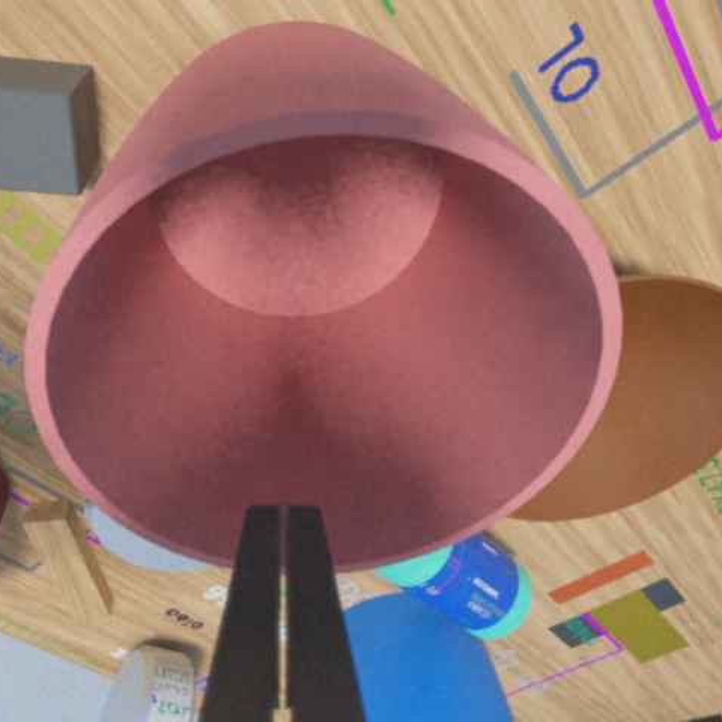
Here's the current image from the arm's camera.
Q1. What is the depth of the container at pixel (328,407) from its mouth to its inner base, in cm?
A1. ~12 cm.

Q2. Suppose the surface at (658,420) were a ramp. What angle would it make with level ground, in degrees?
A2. ~56 degrees.

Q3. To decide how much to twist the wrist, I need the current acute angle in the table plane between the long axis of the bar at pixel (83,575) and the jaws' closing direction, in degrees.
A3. ~85 degrees.

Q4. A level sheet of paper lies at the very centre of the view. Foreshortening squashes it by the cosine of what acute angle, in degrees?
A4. ~39 degrees.

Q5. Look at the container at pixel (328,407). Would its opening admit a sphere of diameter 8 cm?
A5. Yes.

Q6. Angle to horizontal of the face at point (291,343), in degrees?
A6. ~84 degrees.

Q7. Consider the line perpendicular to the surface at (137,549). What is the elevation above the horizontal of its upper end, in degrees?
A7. ~90 degrees.

